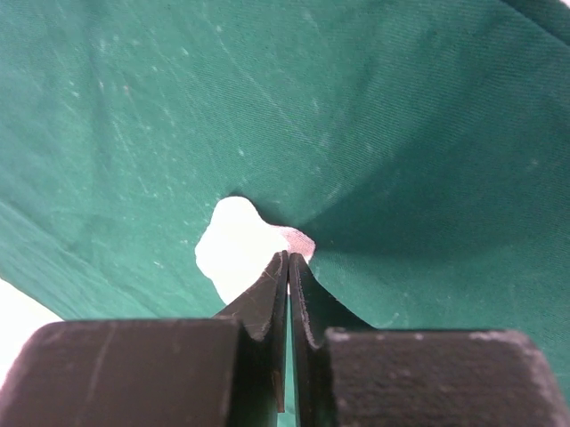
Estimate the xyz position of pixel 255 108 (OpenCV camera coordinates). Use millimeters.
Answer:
(-13, -38, 119)

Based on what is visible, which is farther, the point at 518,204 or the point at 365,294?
the point at 365,294

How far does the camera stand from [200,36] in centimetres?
11.0

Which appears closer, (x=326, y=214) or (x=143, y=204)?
(x=326, y=214)

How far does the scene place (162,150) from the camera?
6.18 inches

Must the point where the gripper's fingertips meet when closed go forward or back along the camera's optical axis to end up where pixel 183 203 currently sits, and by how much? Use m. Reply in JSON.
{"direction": "forward", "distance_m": 0.027}

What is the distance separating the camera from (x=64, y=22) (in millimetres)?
134

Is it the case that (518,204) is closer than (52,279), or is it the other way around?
(518,204)

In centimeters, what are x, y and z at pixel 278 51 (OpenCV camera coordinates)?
(-0.4, -4.9, 10.1)

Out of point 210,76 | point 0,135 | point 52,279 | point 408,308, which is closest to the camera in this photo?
point 210,76

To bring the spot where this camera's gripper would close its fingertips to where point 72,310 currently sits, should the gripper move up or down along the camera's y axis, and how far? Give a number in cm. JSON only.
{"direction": "down", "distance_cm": 9.7}

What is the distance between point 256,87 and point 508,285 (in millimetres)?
105

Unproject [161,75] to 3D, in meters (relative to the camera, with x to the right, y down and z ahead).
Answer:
(-0.048, -0.053, 0.129)

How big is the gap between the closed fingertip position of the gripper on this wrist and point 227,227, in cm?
3.8

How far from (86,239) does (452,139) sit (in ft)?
0.865

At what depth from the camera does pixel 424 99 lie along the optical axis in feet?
0.299

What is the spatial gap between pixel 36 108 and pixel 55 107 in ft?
0.062

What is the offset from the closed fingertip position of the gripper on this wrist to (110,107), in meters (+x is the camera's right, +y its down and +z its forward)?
(-0.079, -0.067, 0.004)

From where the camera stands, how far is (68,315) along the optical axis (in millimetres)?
471

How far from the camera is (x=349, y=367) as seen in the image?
0.103 ft

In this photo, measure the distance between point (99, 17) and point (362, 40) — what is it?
0.098m

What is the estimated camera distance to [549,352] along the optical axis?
0.124 metres

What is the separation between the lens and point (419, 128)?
0.097 metres

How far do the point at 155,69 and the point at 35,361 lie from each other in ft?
0.398

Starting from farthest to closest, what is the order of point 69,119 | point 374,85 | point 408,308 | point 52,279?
point 52,279
point 69,119
point 408,308
point 374,85

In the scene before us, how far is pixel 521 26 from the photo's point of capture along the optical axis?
73 millimetres

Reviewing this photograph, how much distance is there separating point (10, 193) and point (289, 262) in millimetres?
271
